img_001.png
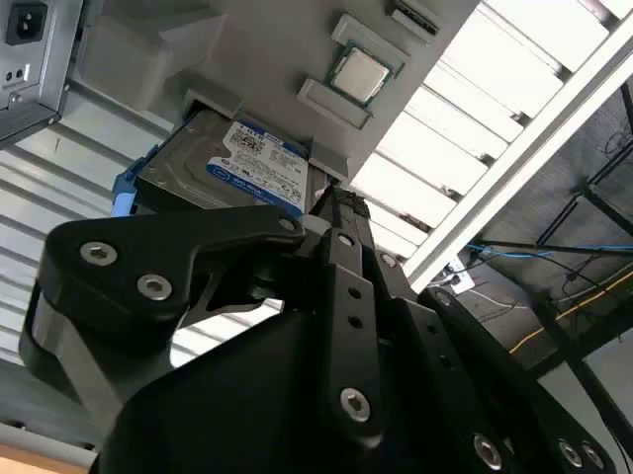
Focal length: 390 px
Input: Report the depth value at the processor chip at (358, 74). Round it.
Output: 28 cm
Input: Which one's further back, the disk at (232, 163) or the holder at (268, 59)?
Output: the holder
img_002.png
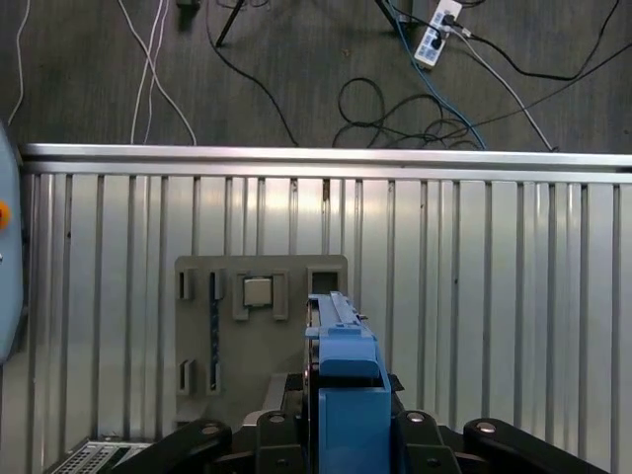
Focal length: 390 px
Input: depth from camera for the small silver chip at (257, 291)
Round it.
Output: 46 cm
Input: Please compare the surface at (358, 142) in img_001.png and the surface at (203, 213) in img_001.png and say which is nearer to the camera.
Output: the surface at (203, 213) in img_001.png
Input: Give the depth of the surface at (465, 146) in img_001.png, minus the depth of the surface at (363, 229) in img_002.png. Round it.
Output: -16 cm
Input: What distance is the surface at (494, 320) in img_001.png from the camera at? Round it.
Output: 157 cm
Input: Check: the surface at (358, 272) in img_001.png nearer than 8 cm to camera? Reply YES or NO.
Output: NO
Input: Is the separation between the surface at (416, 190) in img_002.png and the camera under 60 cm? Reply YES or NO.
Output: YES
